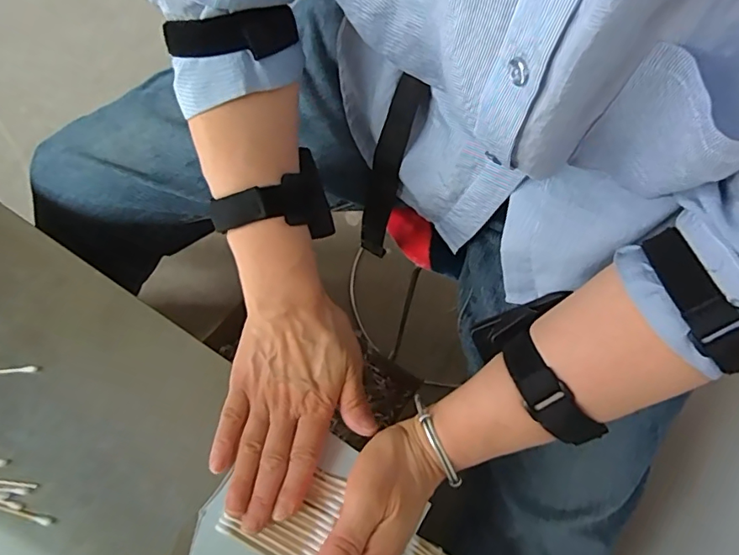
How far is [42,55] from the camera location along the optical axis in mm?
1096

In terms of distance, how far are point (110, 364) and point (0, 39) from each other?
3.673 feet

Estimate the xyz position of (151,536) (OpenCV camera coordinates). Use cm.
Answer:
(-15.5, 18.3, 36.9)

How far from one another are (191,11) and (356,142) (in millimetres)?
165

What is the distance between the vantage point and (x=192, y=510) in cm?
37.5

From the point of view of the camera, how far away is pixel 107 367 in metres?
0.416

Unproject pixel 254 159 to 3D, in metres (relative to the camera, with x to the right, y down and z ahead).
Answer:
(-0.075, -0.077, 0.334)

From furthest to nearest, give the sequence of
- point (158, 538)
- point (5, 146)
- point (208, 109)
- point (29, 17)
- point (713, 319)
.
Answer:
point (29, 17) > point (5, 146) > point (158, 538) > point (208, 109) > point (713, 319)

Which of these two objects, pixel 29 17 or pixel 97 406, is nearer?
pixel 97 406

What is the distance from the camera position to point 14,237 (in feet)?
1.459

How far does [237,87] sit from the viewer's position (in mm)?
314

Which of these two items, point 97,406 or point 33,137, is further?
point 33,137

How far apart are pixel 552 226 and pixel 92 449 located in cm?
37.4

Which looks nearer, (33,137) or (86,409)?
(86,409)

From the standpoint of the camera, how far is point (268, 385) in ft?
1.238

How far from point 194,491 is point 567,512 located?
28.5 cm

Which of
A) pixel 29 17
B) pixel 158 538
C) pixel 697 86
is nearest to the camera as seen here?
pixel 697 86

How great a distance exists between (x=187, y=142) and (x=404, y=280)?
0.570 m

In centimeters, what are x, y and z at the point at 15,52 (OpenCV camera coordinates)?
(-77.9, -49.5, 111.4)

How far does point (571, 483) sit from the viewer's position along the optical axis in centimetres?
42.0

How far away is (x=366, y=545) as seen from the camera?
0.988ft

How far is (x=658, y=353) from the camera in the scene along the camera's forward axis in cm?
27.8

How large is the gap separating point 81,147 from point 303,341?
0.283m
